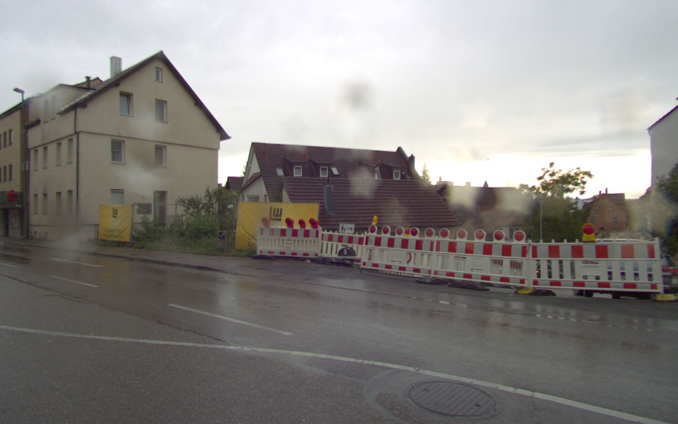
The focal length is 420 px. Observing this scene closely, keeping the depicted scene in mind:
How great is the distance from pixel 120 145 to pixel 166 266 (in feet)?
47.9

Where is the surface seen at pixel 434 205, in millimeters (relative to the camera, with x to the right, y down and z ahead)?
(6312, -407, 28519)

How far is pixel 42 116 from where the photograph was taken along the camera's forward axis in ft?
86.4

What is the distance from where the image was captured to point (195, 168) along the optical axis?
93.8 feet

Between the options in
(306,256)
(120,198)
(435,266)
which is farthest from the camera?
(120,198)

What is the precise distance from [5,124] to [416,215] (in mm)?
33140

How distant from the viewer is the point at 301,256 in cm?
1363

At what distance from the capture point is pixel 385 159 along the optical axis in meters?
49.2

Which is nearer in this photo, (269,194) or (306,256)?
(306,256)

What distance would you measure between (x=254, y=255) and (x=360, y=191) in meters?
13.6

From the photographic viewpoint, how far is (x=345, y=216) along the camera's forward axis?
24.9 metres

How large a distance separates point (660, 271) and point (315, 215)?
9254 millimetres

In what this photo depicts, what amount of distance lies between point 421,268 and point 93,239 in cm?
1953

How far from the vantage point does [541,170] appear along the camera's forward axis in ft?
159

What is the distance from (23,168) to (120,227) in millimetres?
13608

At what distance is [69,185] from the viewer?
2347 centimetres

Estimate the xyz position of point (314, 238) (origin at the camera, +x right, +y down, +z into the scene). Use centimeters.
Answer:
(-81, 83, 1360)

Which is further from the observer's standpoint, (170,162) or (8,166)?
(8,166)

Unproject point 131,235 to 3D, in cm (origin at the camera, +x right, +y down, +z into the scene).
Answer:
(-984, 108, 1938)

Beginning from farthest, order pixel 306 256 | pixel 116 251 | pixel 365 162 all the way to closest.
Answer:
pixel 365 162 → pixel 116 251 → pixel 306 256

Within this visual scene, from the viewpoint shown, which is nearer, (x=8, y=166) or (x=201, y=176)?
(x=201, y=176)

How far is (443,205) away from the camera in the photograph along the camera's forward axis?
29.0 meters

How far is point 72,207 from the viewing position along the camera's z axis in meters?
23.1
